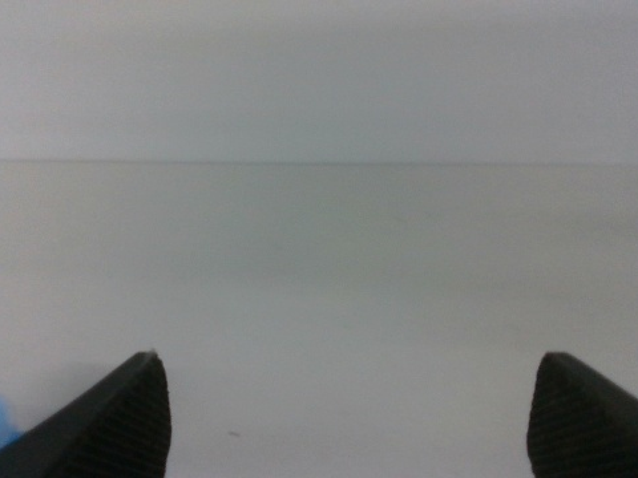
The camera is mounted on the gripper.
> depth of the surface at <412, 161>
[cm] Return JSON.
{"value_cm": 68.7}
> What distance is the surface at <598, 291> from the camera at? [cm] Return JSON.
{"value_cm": 54.3}
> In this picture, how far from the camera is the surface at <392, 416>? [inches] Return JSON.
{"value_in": 18.5}
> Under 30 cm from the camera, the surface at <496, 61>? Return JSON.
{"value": false}
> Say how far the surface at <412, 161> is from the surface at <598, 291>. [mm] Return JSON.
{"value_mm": 244}
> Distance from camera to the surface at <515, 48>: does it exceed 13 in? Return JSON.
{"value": true}
